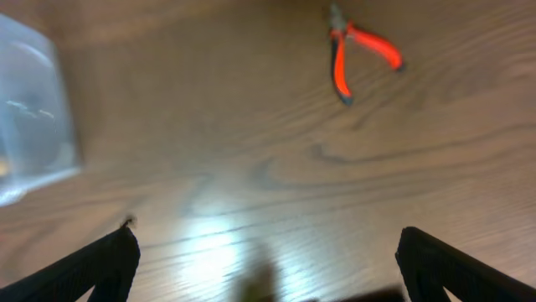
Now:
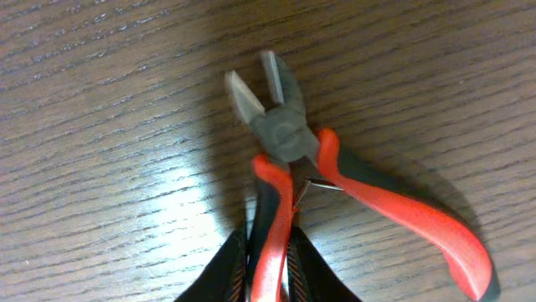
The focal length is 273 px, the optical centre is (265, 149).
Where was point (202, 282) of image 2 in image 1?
on the gripper
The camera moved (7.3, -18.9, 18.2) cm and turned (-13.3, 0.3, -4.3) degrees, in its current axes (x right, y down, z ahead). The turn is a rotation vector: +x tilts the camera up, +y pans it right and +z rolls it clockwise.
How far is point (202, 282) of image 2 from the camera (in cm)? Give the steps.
In image 1: it moves with the camera, so can't triangulate
Depth by eye ≈ 6.0 cm
